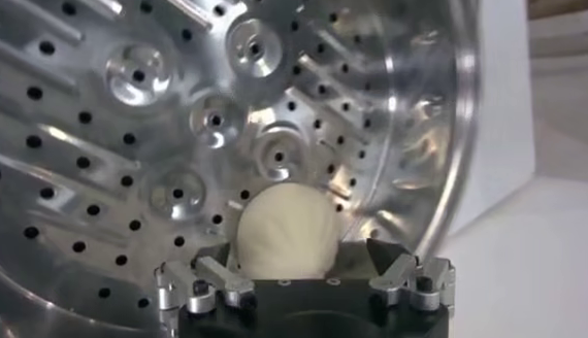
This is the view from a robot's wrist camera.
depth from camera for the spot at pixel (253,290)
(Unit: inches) Approximately 6.1 inches.
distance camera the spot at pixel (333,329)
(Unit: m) Approximately 0.131 meters.
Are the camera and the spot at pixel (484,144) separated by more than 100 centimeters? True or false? False.
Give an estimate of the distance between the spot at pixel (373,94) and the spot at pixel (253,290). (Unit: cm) Approximately 17.5 centimeters.
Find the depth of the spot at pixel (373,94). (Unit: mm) Approximately 263 millimeters.
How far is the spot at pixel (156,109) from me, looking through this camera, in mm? Approximately 195 millimeters.
